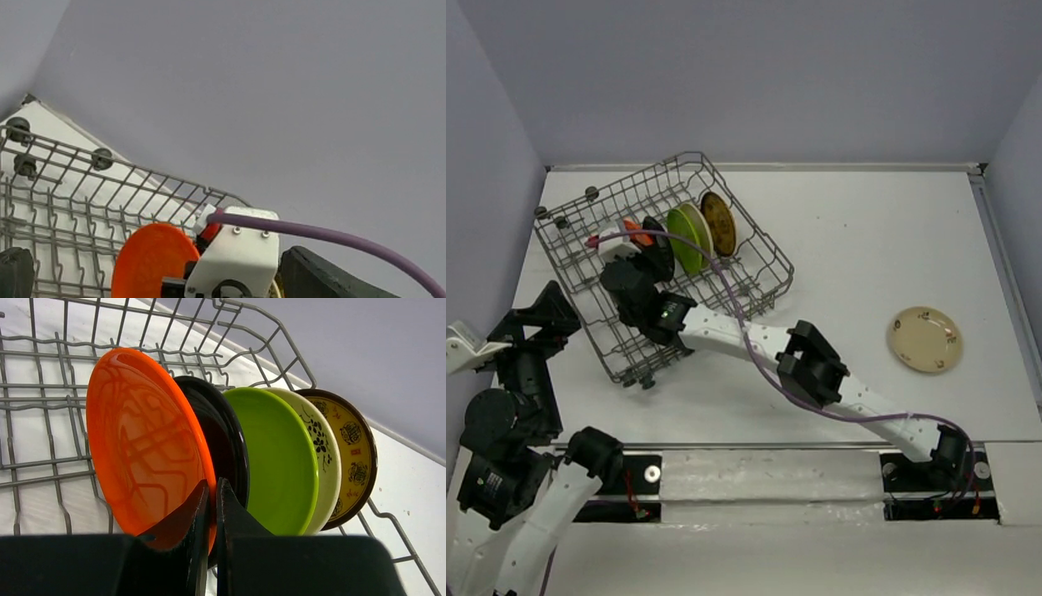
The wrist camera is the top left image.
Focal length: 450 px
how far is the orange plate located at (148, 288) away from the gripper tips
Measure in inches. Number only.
15.1
